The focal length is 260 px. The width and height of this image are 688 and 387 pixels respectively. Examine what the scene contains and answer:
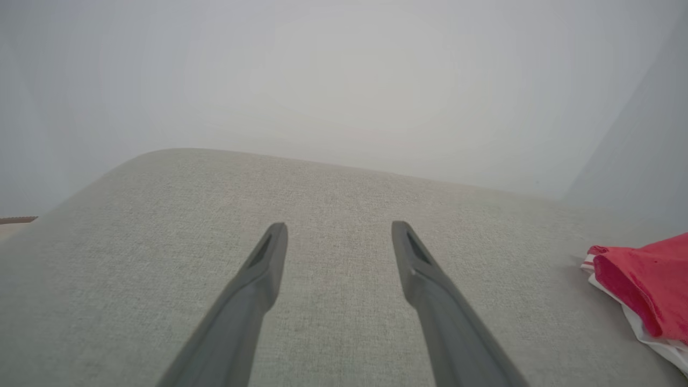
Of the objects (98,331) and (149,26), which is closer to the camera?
(98,331)

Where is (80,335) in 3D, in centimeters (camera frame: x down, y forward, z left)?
(10.1, 16.7, 17.6)

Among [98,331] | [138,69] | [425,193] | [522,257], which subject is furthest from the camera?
[138,69]

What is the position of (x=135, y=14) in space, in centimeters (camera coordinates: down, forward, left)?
(-32.8, 48.2, 39.5)

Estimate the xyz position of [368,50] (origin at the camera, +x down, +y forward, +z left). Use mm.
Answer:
(-269, 523, -53)

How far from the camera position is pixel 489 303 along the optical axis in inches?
9.07

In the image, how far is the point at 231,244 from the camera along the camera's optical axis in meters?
0.250

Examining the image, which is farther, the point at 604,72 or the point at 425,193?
the point at 604,72

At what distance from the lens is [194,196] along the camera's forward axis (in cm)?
31.3

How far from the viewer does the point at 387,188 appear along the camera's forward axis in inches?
14.96

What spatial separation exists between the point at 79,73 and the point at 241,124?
0.362 meters

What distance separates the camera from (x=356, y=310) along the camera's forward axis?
0.211 metres

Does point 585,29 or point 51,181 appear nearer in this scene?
point 585,29

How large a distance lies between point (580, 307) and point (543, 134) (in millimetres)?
526

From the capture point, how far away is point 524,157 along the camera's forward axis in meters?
0.657

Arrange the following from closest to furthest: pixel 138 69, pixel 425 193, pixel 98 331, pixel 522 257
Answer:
pixel 98 331
pixel 522 257
pixel 425 193
pixel 138 69

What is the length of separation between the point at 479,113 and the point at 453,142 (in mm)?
84

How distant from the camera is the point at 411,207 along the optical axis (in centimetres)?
34.2

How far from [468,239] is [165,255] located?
30.9cm

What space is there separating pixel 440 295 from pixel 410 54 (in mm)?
555

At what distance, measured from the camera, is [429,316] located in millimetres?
70

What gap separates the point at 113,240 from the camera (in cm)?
24.1

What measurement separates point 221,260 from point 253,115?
1.400 ft
